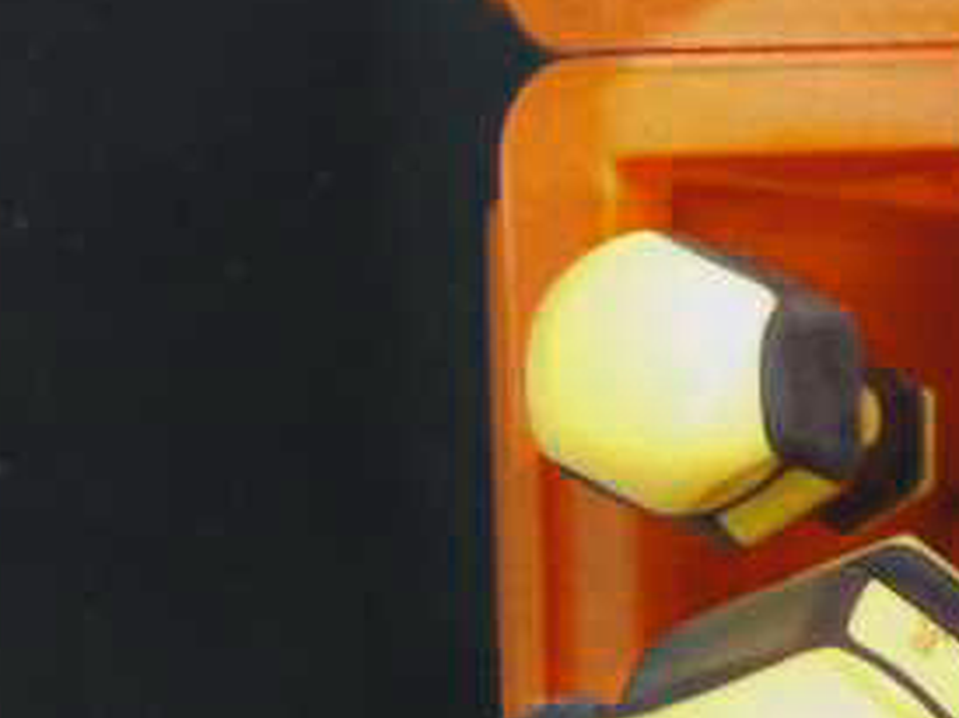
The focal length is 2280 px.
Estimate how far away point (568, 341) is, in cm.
20.0
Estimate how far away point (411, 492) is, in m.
0.445
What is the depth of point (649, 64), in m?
0.229
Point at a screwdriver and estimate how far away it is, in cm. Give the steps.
Position in the image: (701, 387)
Edge pixels: (686, 518), (782, 273)
Apparent size = √((782 - 686)² + (518 - 273)²) = 263 px
Actual size ≈ 2.4 cm
Depth = focal length · actual size / apparent size = 2280 · 2.4 / 263 = 20.8 cm
